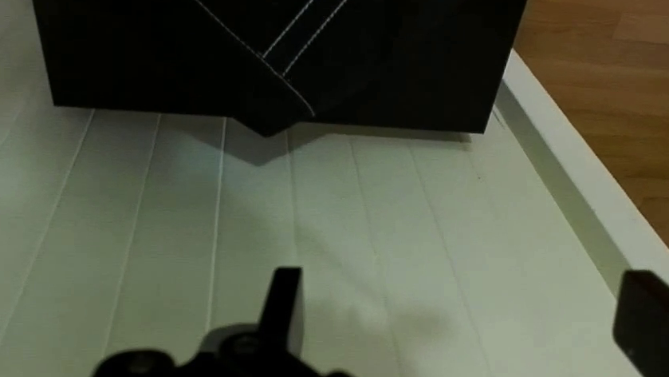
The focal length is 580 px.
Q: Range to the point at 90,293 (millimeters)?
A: Roughly 515 mm
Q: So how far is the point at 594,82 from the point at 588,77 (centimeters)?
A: Roughly 2.3 cm
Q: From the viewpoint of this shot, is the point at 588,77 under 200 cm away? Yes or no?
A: Yes
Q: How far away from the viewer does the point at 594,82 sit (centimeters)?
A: Roughly 128.6 cm
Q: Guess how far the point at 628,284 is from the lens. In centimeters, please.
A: Roughly 15.2 cm
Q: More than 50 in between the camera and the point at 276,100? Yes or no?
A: No
